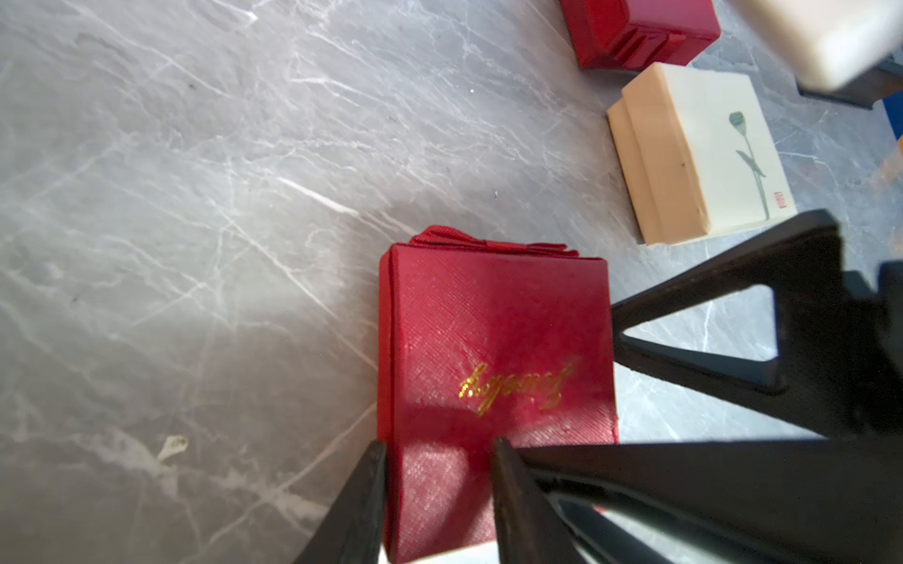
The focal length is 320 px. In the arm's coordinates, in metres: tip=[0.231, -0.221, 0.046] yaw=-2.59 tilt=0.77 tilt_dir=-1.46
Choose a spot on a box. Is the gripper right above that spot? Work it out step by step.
Box: pixel (697, 153)
Where the gripper would land: (442, 455)
Error right in the picture ≈ 0.135 m
Error up in the picture ≈ 0.119 m
Picture right, in the arm's axes = (cos(yaw), sin(yaw)) = (cos(-2.59), sin(-2.59)) = (-0.852, -0.524)
Picture up, in the arm's axes = (-sin(yaw), cos(yaw)) = (0.524, -0.852)
Move = error right × picture right + error up × picture up = 0.135 × (-0.852, -0.524) + 0.119 × (0.524, -0.852) = (-0.053, -0.172) m
Target = tip + move = (0.231, -0.221) + (-0.053, -0.172) = (0.178, -0.393) m
Distance to move = √((-0.053)² + (-0.172)²) = 0.180 m
Lined up (within 0.02 m)? 0.180 ≥ 0.02, so no
